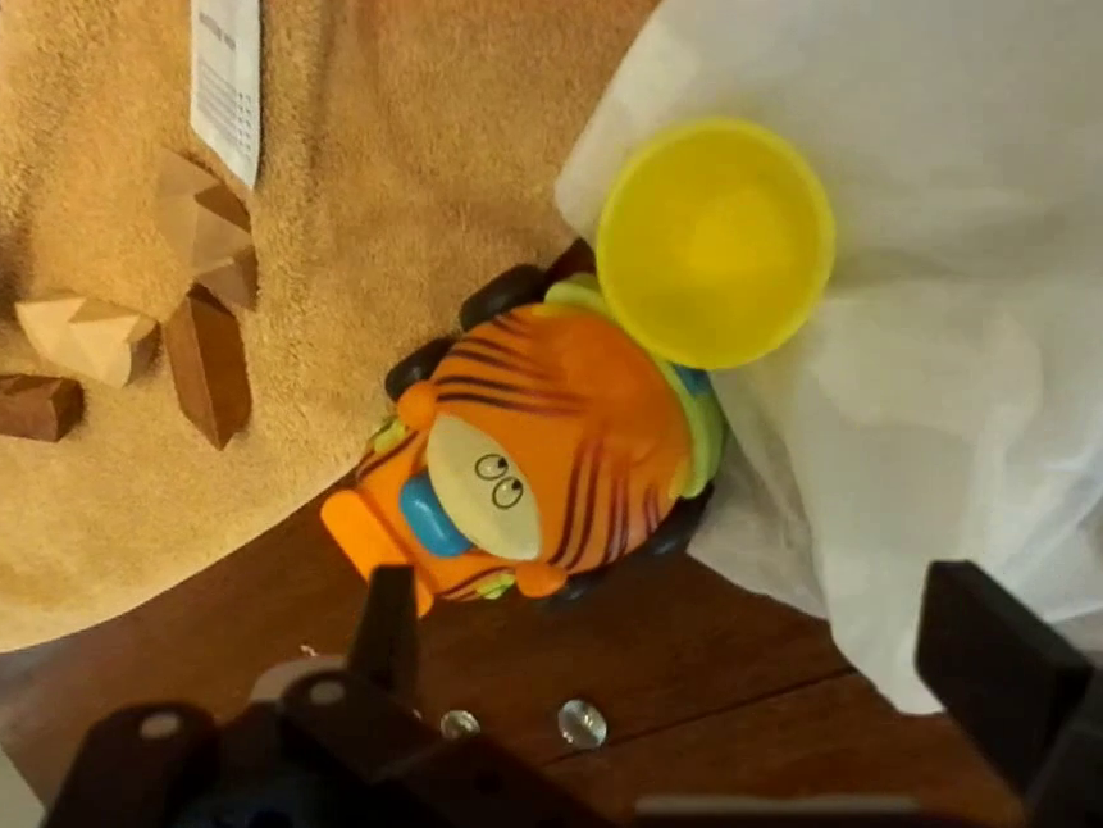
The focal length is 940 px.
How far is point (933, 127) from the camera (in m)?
0.219
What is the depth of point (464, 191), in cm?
29.6
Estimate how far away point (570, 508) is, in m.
0.254
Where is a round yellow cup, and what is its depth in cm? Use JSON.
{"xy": [714, 245], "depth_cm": 23.6}
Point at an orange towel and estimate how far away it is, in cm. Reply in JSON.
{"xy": [390, 153], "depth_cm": 30.5}
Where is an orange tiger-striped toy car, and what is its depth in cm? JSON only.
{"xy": [555, 441], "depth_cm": 25.2}
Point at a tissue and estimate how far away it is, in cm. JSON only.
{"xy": [1002, 321], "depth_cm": 22.4}
